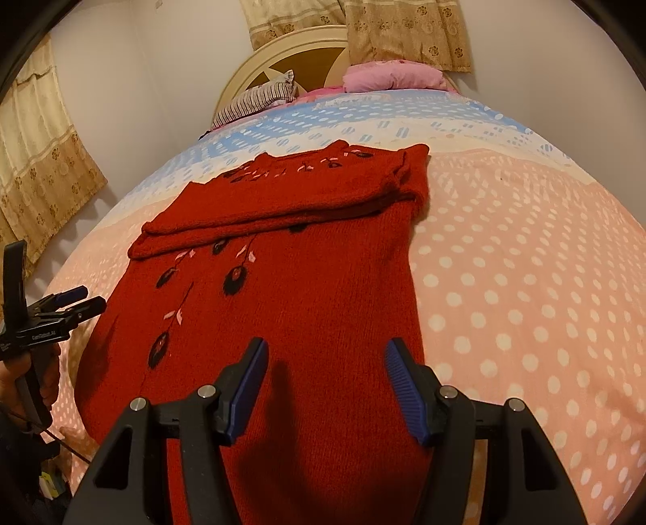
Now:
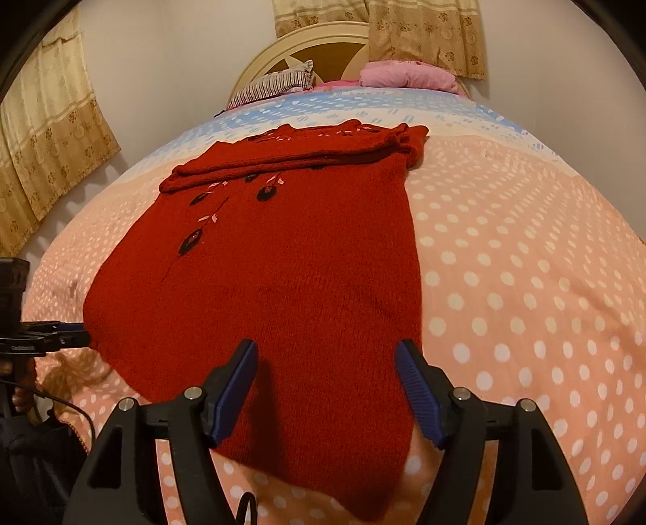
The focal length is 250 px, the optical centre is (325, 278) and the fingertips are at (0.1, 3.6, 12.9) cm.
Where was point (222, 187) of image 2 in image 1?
[188, 260]
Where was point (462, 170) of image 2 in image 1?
[481, 214]
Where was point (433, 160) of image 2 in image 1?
[441, 198]
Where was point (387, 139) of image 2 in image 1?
[383, 185]
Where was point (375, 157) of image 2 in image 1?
[370, 208]
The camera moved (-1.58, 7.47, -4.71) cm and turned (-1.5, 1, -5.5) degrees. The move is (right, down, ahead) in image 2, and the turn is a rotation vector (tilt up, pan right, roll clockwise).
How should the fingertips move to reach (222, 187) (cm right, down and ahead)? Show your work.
In image 1: (188, 260)
Lens distortion: too large to triangulate
Depth by eye ≈ 27.5 cm
Right of the camera ≈ -12.8 cm
Down from the camera ≈ -11.3 cm
From the fingertips = (right, down, depth) − fingertips = (-12.8, -11.3, 27.5) − (0.1, 3.6, 12.9) = (-12.9, -14.9, 14.6) cm
Is that point where the fingertips would close? no
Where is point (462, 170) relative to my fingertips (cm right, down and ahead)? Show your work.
In image 1: (481, 214)
Lens distortion: too large to triangulate
Depth by eye ≈ 23.7 cm
Right of the camera ≈ 15.8 cm
Down from the camera ≈ -12.5 cm
From the fingertips = (right, down, depth) − fingertips = (15.8, -12.5, 23.7) − (0.1, 3.6, 12.9) = (15.7, -16.1, 10.8) cm
Is that point where the fingertips would close? no
